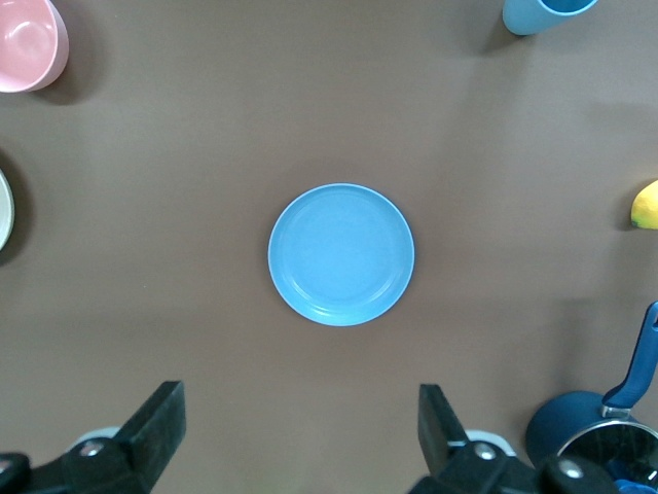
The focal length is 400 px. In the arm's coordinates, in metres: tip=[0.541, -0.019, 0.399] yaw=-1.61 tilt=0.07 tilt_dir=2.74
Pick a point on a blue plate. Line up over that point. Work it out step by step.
Blue plate: pixel (341, 255)
Where the gripper would land: (327, 241)
Error right in the image ≈ 0.020 m
Error up in the image ≈ -0.021 m
Image right, in the arm's axes = (cos(yaw), sin(yaw)) = (cos(-1.61), sin(-1.61)) = (-0.039, -0.999)
Image up, in the arm's axes = (-sin(yaw), cos(yaw)) = (0.999, -0.039)
Move = error right · image right + error up · image up = 0.020 · (-0.039, -0.999) + (-0.021) · (0.999, -0.039) = (-0.022, -0.019) m
Target = tip + move = (0.541, -0.019) + (-0.022, -0.019) = (0.519, -0.038) m
Length of the move = √((-0.022)² + (-0.019)²) = 0.029 m
Lined up already (within 0.02 m)? 0.029 ≥ 0.02, so no
